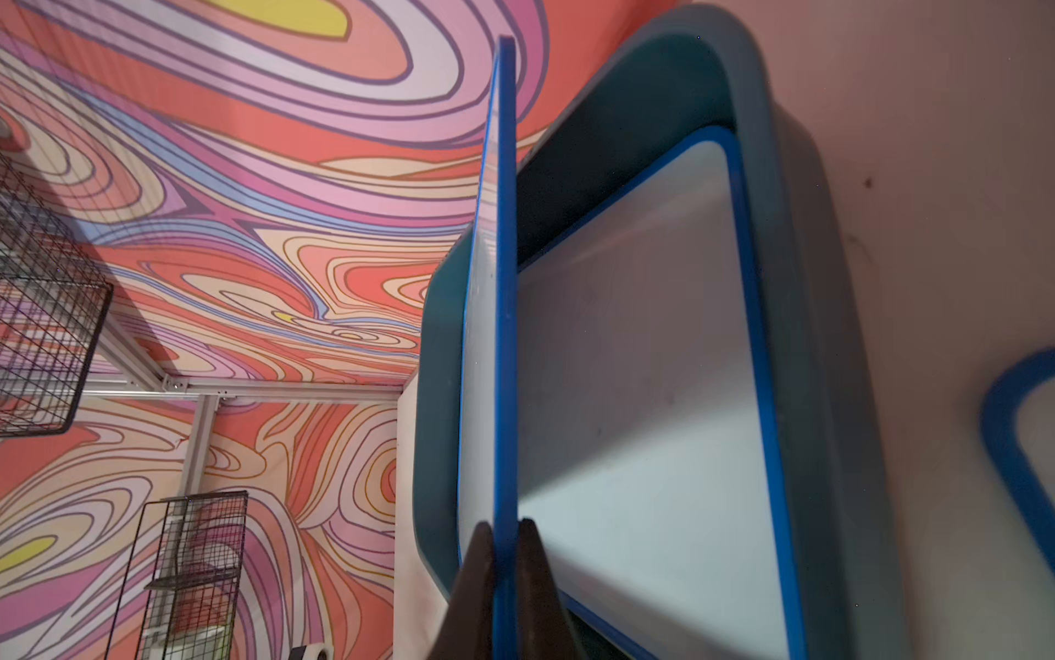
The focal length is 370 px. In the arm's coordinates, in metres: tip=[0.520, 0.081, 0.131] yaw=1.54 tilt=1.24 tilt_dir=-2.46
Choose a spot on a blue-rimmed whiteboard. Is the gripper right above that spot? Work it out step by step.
Blue-rimmed whiteboard: pixel (506, 286)
Going straight down, the gripper lands at: (780, 518)
Offset right in the image: about 0.014 m, after correcting for the viewing angle (in raw pixels, the point is left of the landing spot)
Offset up in the image: about 0.059 m
Image right, in the arm's axes = (cos(yaw), sin(yaw)) = (cos(1.54), sin(1.54)) = (0.031, 1.000)
Image up, in the arm's axes = (-sin(yaw), cos(yaw)) = (-1.000, 0.031)
Move = offset right * image right + offset up * image up = 0.014 * (0.031, 1.000) + 0.059 * (-1.000, 0.031) = (-0.059, 0.016) m
Target = tip + move = (0.520, 0.081) + (-0.059, 0.016) = (0.461, 0.097) m
Distance to move = sqrt((-0.059)^2 + 0.016^2) = 0.061 m
Lined up (within 0.02 m)? 0.061 >= 0.02, so no
